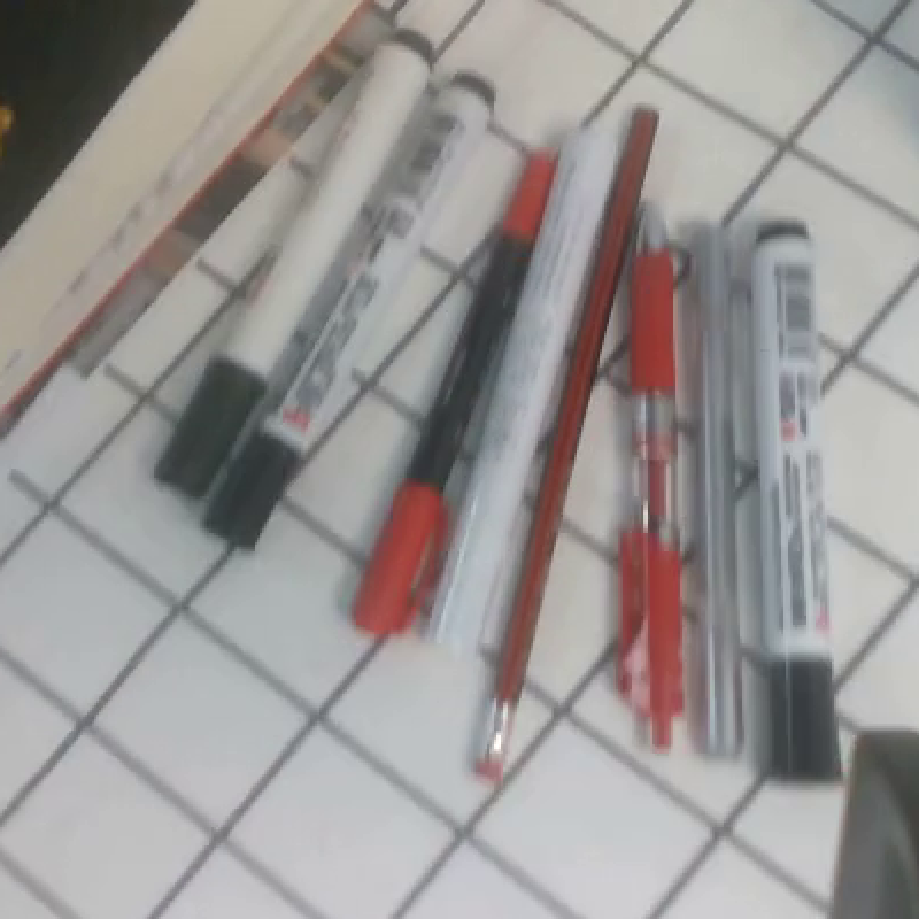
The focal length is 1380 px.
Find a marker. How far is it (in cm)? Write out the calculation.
Location: (258, 476)
Endpoints: (226, 537), (482, 80)
Size in pixels = sqrt((482 - 226)**2 + (537 - 80)**2) = 524 px
Physical size ~ 14.4 cm
Distance from the camera = focal length * physical size / size in pixels = 1380 * 14.4 / 524 = 37.9 cm
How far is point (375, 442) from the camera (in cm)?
37.1
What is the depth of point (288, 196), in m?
0.389
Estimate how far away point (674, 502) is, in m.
0.350
